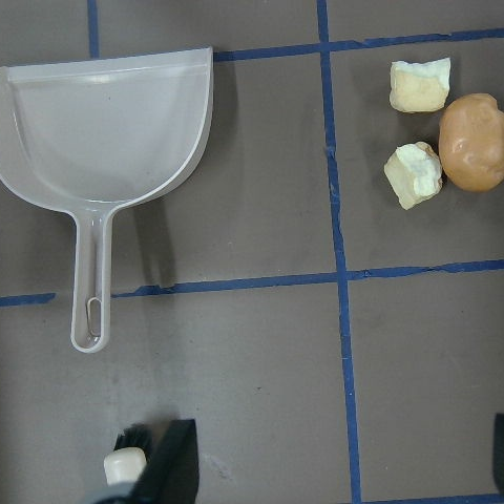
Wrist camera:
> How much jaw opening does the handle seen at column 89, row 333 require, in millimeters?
The real-world width of the handle seen at column 89, row 333 is close to 31 mm.
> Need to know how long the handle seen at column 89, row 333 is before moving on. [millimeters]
At its longest, the handle seen at column 89, row 333 measures roughly 130 mm.
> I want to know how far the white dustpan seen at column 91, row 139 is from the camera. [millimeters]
In this image, the depth of the white dustpan seen at column 91, row 139 is roughly 509 mm.
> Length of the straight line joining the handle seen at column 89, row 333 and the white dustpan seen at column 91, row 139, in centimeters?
The distance of the handle seen at column 89, row 333 from the white dustpan seen at column 91, row 139 is about 20.8 cm.
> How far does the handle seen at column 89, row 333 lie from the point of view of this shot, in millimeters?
The estimated depth of the handle seen at column 89, row 333 from the camera is 434 mm.
